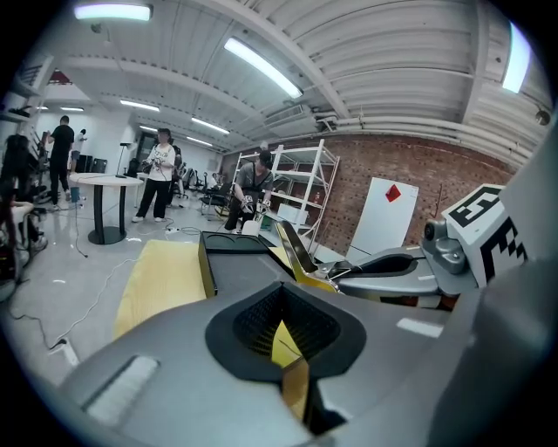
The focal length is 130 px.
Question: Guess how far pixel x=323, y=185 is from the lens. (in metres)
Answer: 6.228 m

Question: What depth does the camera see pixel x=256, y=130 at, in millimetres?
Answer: 10022 mm

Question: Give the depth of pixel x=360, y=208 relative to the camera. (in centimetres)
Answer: 551.8 cm

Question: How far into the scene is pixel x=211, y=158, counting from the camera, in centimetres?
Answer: 1323.7 cm

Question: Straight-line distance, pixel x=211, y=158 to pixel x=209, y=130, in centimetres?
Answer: 325.0 cm

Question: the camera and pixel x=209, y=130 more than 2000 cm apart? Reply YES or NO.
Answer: NO

